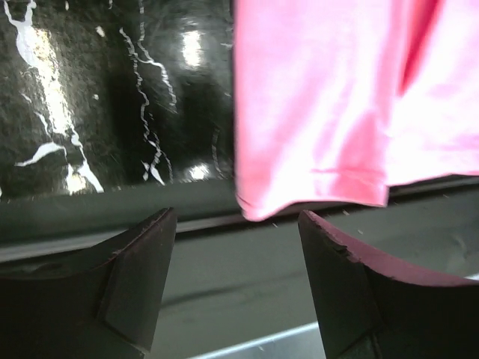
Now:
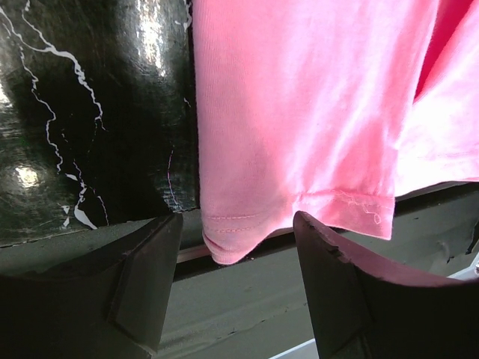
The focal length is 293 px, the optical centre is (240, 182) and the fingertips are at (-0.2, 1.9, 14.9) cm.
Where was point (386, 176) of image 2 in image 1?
[380, 156]
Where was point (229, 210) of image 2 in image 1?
[256, 177]
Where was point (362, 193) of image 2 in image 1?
[361, 169]
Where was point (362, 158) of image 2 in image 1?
[360, 142]
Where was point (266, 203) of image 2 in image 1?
[285, 173]
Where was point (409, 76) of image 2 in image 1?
[394, 78]
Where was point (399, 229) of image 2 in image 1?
[408, 216]
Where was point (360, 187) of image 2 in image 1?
[359, 164]
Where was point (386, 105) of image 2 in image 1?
[376, 100]
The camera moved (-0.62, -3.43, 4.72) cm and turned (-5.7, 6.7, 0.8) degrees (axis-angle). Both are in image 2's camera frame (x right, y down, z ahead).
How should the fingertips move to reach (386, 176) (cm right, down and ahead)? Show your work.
Match in image 1: (380, 156)
Lens distortion: small
Without the rotation = (380, 156) rotated by (5.7, -6.7, -0.8) degrees = (341, 127)
Disparity in y = 127 − 176 = -49 px
Pixels from centre = 127 − 182 = -55 px
Depth = (focal length × move down − pixels from centre × move ahead) ÷ disparity = (293 × (-3.43) − (-55) × 4.72) ÷ (-49) = (-1004.99 − (-259.6)) ÷ (-49) = -745.39 ÷ (-49) = 15.2 cm
Right of the camera = (x − centre x) × depth ÷ focal length = (386 − 240) × 15.2 ÷ 293 = 7.6 cm
Down from the camera = (y − centre y) × depth ÷ focal length = (176 − 182) × 15.2 ÷ 293 = -0.3 cm
From the fingertips = (right, down, depth) − fingertips = (7.6, -0.3, 15.2) − (-0.2, 1.9, 14.9) = (7.8, -2.2, 0.3) cm
Would the fingertips close on that exact spot? no
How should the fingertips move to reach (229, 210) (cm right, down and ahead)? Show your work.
Match in image 1: (256, 177)
Lens distortion: small
Without the rotation = (256, 177) rotated by (5.7, -6.7, -0.8) degrees = (221, 148)
Disparity in y = 148 − 210 = -62 px
Pixels from centre = 148 − 182 = -34 px
Depth = (focal length × move down − pixels from centre × move ahead) ÷ disparity = (293 × (-3.43) − (-34) × 4.72) ÷ (-62) = (-1004.99 − (-160.48)) ÷ (-62) = -844.51 ÷ (-62) = 13.6 cm
Right of the camera = (x − centre x) × depth ÷ focal length = (229 − 240) × 13.6 ÷ 293 = -0.5 cm
Down from the camera = (y − centre y) × depth ÷ focal length = (210 − 182) × 13.6 ÷ 293 = 1.3 cm
From the fingertips = (right, down, depth) − fingertips = (-0.5, 1.3, 13.6) − (-0.2, 1.9, 14.9) = (-0.3, -0.6, -1.3) cm
Would the fingertips close on that exact spot? maybe
